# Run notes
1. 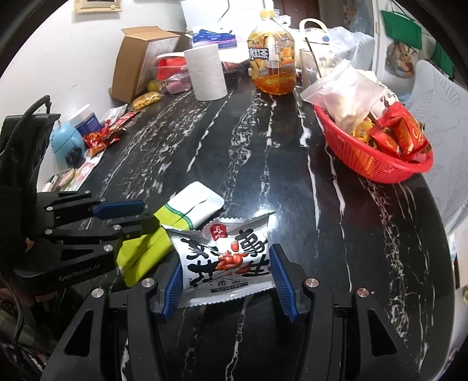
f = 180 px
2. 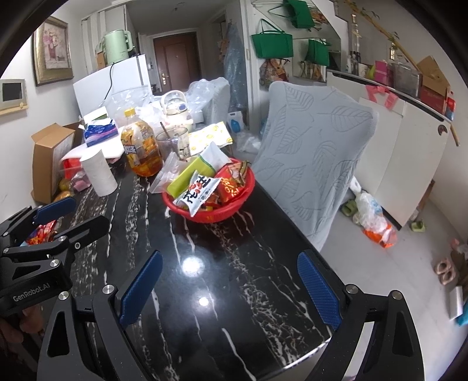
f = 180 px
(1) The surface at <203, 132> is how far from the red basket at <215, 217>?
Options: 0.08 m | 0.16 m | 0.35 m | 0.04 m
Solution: 0.35 m
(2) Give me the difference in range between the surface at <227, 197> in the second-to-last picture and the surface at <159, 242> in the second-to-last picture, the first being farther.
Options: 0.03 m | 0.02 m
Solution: 0.03 m
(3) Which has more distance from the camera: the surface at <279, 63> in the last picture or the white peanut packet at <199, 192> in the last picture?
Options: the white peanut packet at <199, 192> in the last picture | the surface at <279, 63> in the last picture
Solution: the surface at <279, 63> in the last picture
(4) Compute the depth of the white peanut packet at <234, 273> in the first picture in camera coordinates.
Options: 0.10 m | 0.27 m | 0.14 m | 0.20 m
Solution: 0.10 m
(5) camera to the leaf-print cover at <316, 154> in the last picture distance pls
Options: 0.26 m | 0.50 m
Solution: 0.50 m
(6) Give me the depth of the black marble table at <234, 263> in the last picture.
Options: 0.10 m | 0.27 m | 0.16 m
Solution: 0.27 m
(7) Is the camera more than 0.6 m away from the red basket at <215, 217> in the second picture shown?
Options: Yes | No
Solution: No
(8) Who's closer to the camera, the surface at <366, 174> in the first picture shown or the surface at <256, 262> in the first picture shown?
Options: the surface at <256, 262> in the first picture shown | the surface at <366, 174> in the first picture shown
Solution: the surface at <256, 262> in the first picture shown
